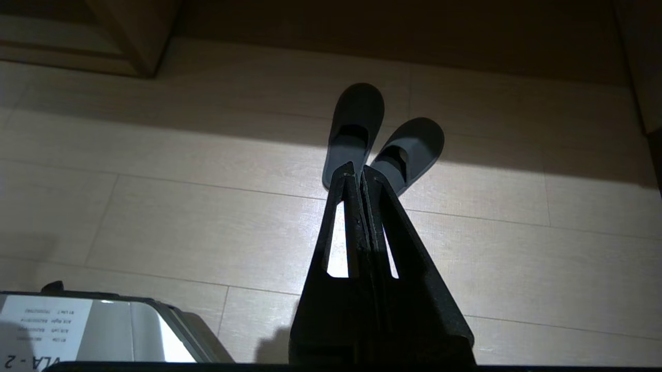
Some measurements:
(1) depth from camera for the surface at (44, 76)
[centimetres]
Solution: 78.9 cm
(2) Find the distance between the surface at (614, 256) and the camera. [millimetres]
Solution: 671 mm
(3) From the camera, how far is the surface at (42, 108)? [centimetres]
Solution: 76.0 cm
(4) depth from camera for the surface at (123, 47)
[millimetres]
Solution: 704 mm
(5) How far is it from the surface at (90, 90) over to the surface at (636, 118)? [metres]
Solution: 1.301 m
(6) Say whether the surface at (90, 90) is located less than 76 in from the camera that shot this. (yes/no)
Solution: yes
